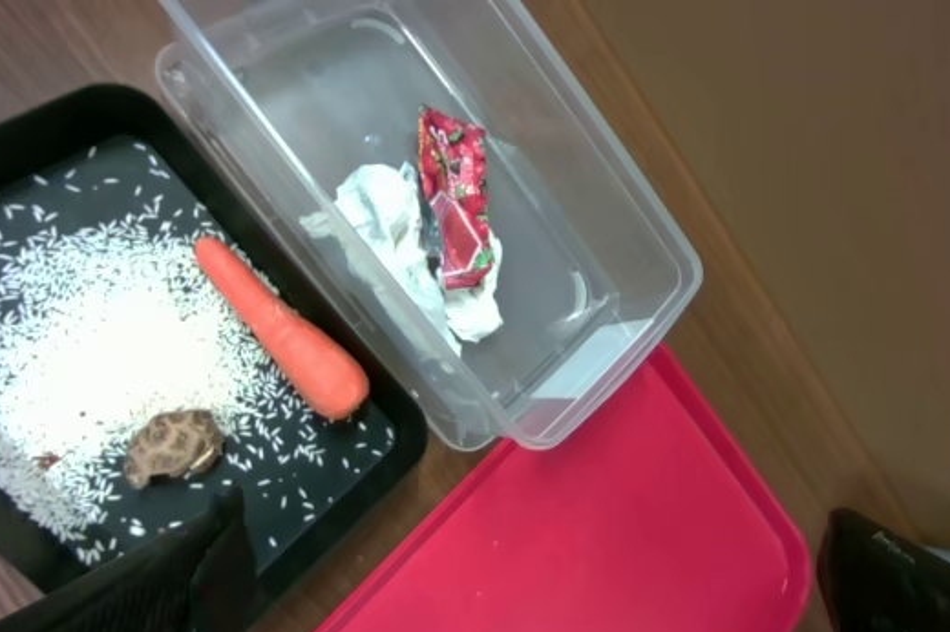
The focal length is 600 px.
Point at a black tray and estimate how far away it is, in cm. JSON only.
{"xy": [106, 117], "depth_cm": 33.7}
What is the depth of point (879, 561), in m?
0.08
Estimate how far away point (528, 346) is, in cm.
44.7
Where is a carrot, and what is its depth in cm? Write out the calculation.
Position in the image: (326, 375)
Endpoints: (208, 238), (356, 410)
Span in pixels = √((356 − 208)² + (410 − 238)²) = 227 px
Real span ≈ 13.2 cm
Distance = focal length × real span / span in pixels = 600 × 13.2 / 227 = 34.9 cm
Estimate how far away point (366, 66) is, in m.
0.43
